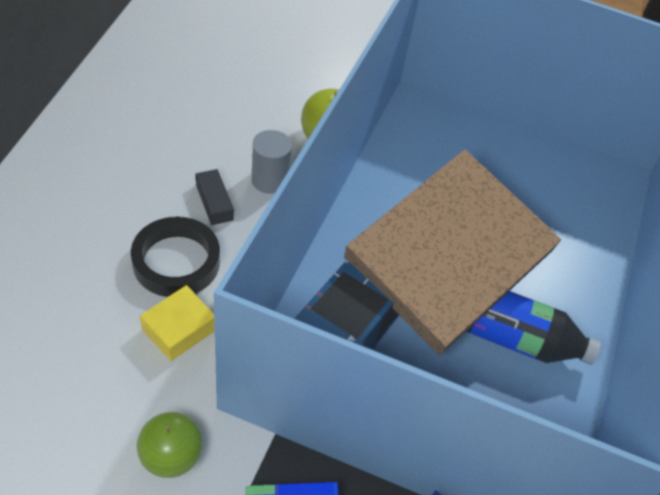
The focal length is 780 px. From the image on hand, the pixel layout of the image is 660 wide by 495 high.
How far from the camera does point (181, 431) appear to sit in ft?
2.473

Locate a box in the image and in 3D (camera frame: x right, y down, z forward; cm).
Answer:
(177, 323), at (-16.6, 8.2, 85.8)

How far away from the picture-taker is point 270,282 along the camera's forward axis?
0.831 m

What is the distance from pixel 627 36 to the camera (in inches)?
39.11

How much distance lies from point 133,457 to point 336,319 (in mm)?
249

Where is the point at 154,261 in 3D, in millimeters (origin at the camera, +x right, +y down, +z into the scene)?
(-209, 17, 941)

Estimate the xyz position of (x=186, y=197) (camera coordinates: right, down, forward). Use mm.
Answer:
(-182, -63, 1006)

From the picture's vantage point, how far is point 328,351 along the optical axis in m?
0.659

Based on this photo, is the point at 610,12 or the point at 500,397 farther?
the point at 610,12

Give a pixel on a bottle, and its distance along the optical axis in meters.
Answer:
(535, 331), 0.864 meters

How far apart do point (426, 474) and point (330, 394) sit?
136 millimetres

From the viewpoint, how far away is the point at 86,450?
792 mm

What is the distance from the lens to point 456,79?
1143 mm

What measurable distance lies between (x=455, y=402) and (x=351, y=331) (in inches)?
7.98

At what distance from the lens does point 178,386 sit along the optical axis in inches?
33.25

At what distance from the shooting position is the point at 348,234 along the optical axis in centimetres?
99.3

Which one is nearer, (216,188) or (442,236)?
(442,236)

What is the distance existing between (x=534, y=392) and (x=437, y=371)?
11.3 cm
